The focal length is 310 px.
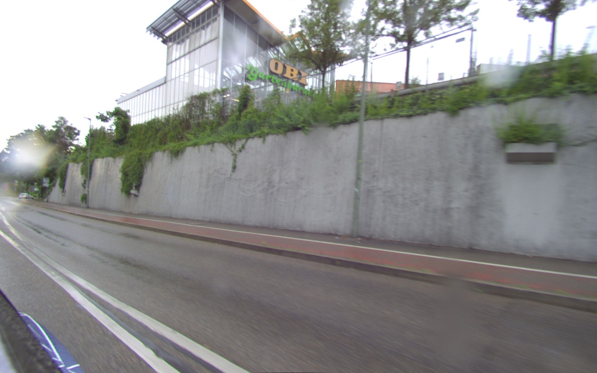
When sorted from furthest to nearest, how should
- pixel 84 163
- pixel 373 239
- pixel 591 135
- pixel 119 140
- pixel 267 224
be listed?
pixel 84 163 > pixel 119 140 > pixel 267 224 > pixel 373 239 > pixel 591 135

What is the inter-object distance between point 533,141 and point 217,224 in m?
11.5

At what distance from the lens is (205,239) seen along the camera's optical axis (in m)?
14.4

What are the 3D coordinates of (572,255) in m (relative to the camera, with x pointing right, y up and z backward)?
(5.28, -1.28, -5.88)

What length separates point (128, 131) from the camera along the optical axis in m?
26.4

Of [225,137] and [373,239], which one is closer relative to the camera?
[373,239]

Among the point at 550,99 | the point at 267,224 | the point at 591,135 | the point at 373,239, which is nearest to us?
the point at 591,135

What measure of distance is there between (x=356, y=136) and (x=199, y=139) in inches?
405

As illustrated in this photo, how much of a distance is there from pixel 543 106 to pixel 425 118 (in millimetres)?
2423

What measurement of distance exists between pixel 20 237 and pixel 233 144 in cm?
847

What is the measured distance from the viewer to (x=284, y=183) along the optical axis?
11325 mm

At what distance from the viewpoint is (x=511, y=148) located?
6585 millimetres

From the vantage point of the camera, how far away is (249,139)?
13048mm

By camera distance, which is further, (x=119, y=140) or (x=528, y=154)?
(x=119, y=140)

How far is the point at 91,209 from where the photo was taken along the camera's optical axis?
28.6 metres

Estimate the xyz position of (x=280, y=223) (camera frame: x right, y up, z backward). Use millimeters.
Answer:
(-482, -1337, -11180)

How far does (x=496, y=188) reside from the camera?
6859 millimetres

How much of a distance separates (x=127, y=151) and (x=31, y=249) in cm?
1945

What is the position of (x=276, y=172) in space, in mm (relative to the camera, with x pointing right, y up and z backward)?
(-644, 464, -11678)

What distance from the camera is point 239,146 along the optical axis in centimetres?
1341

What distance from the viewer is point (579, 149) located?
19.8 feet

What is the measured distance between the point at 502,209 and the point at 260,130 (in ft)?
32.1

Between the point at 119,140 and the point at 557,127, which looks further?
the point at 119,140
